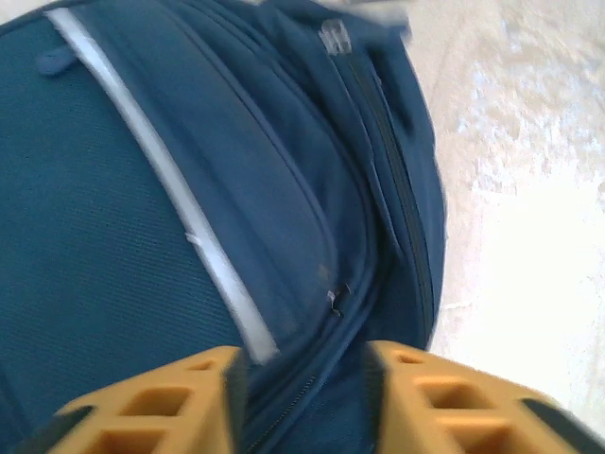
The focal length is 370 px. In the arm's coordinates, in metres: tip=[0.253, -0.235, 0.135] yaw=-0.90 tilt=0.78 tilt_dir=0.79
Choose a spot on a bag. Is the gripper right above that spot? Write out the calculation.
Bag: pixel (189, 208)
Spot straight below the gripper: (319, 354)
Error right in the image ≈ -0.059 m
Error up in the image ≈ 0.063 m
Image right, in the arm's axes = (cos(yaw), sin(yaw)) = (cos(-0.90), sin(-0.90)) = (0.622, -0.783)
Image up, in the arm's axes = (-sin(yaw), cos(yaw)) = (0.783, 0.622)
Move = error right · image right + error up · image up = -0.059 · (0.622, -0.783) + 0.063 · (0.783, 0.622) = (0.013, 0.085) m
Goal = tip + move = (0.253, -0.235) + (0.013, 0.085) = (0.266, -0.150) m
Distance to move = √(0.013² + 0.085²) = 0.086 m
Lined up (within 0.02 m)? 0.086 ≥ 0.02, so no
